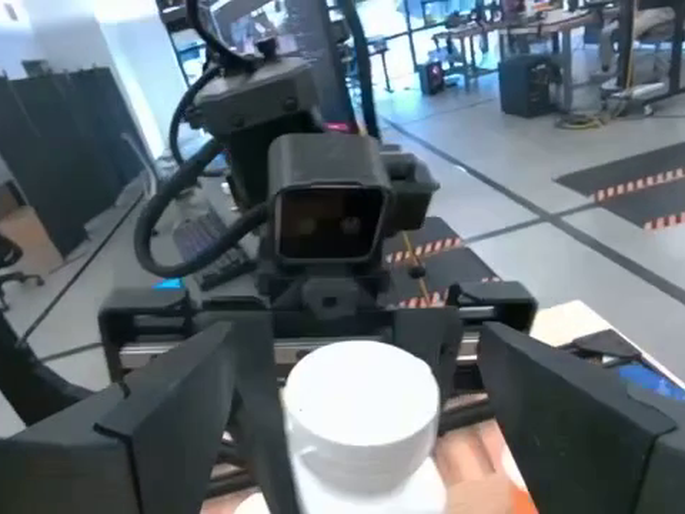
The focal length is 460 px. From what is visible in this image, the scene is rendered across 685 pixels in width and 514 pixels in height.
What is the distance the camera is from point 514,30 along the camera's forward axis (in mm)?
5026

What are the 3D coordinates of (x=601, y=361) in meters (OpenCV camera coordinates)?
(0.354, 0.144, 0.647)

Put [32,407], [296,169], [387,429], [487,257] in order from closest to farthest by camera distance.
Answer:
1. [387,429]
2. [296,169]
3. [32,407]
4. [487,257]

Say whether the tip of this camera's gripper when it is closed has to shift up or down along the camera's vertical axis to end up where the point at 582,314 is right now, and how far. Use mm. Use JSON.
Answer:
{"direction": "down", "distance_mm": 74}

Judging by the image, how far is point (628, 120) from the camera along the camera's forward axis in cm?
419.4

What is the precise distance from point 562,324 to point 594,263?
6.214ft

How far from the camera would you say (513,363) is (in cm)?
9.2

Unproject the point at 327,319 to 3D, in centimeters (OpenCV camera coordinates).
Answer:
(-0.7, 2.7, 20.4)

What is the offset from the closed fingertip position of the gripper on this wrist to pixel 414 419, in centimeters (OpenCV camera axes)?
(1.2, 2.0, 0.2)

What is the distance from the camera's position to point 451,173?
404.2 cm

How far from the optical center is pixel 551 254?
8.390 ft

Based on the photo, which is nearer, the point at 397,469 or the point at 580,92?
the point at 397,469

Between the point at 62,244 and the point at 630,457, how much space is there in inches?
183.38

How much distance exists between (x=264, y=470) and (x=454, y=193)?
3.64m

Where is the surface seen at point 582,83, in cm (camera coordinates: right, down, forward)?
(243.9, -176.1, 480.6)

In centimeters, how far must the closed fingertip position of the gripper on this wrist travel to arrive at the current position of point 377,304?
10.2

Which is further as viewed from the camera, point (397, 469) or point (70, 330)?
point (70, 330)

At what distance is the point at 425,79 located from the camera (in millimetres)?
6081

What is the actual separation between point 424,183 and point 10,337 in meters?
0.48

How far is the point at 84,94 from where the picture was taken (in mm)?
4424

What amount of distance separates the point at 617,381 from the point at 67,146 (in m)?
4.95

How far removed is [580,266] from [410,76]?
14.464 feet

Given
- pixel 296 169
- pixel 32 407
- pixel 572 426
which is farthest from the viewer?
pixel 32 407

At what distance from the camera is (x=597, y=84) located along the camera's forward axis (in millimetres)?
4785

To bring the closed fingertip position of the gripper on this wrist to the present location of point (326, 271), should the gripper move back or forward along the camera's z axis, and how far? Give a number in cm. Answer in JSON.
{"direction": "forward", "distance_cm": 10.2}

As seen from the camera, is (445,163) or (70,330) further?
(445,163)

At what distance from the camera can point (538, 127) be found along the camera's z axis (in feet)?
15.11
